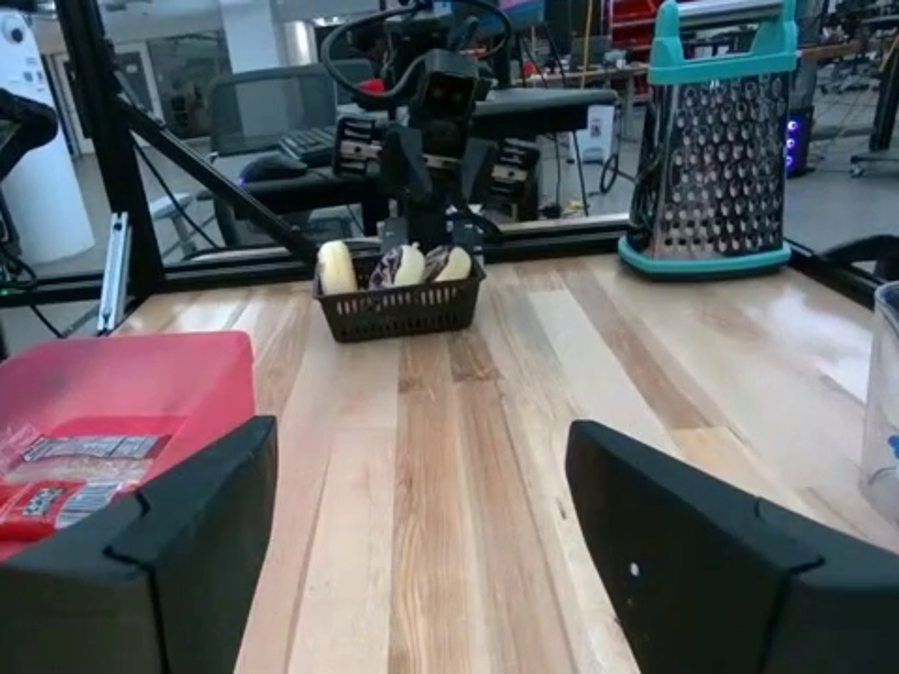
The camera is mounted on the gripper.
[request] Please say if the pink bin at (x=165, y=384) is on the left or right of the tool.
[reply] Left.
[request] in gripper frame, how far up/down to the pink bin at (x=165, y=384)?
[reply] Down: 14.3 centimetres.
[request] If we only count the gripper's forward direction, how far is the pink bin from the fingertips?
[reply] 33.5 centimetres.
